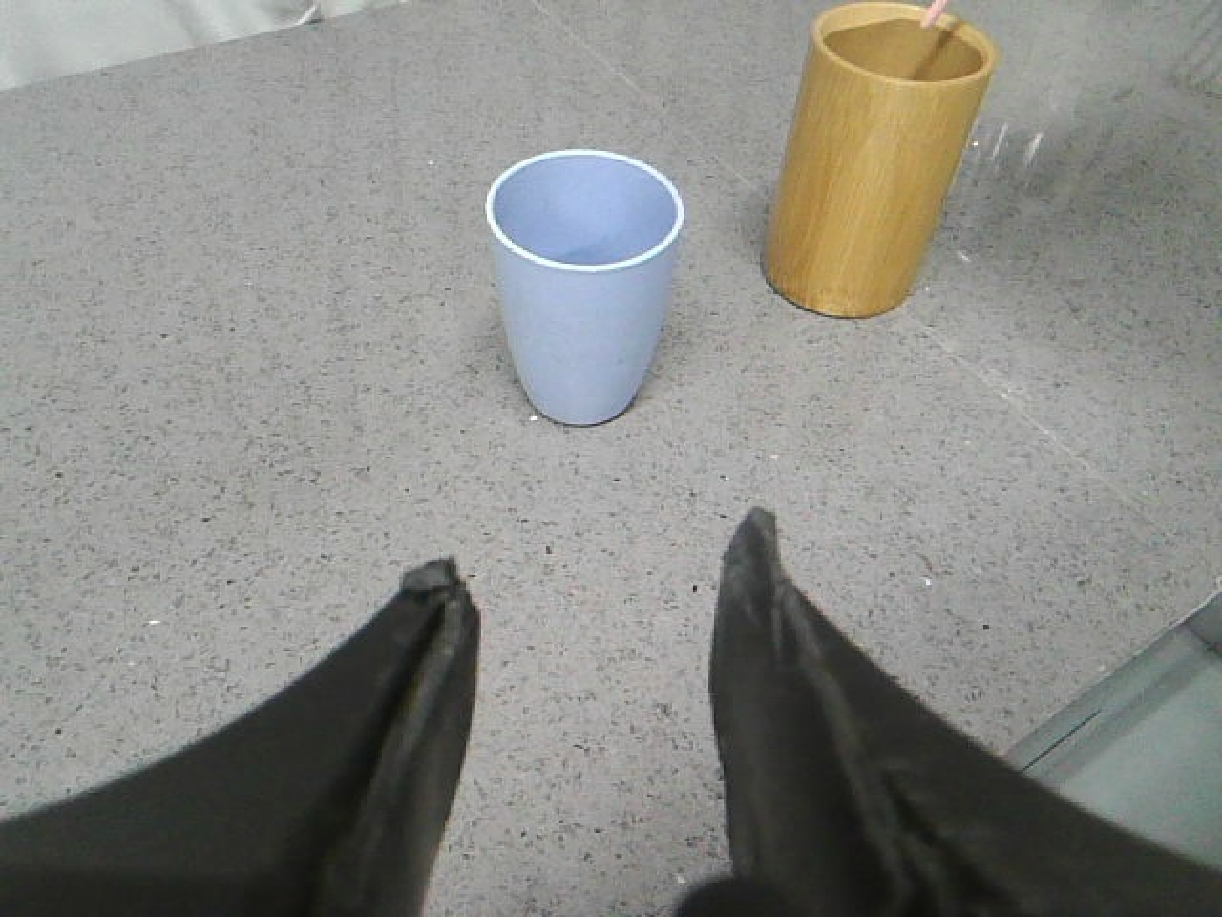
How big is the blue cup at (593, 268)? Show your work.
Actual span ~ 11.9 cm
Opposite edges: (574, 150), (618, 416)
Apparent span = sqrt((618 - 574)**2 + (416 - 150)**2) = 270 px
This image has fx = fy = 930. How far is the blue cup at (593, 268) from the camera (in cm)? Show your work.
Depth = focal length * actual span / apparent span = 930 * 11.9 / 270 = 41.0 cm
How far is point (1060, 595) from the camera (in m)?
0.386
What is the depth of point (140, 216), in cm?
52.5
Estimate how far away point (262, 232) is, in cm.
52.1
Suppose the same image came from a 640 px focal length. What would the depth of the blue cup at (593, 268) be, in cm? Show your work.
Depth = focal length * actual span / apparent span = 640 * 11.9 / 270 = 28.2 cm
